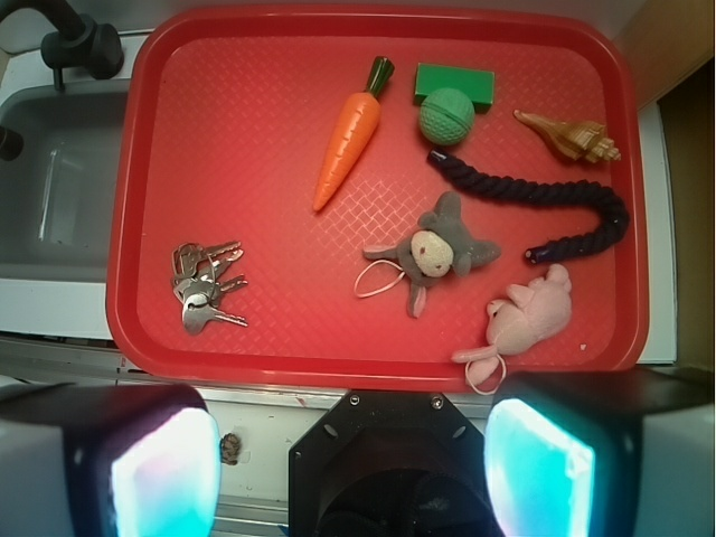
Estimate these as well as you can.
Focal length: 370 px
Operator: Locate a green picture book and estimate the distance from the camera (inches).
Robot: I can't tell, because I don't see any green picture book.
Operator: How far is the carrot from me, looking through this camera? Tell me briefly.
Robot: About 11.6 inches from the camera.
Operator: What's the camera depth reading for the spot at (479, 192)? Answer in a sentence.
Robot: I'd say 11.6 inches.
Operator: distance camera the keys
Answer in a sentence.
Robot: It's 11.6 inches away.
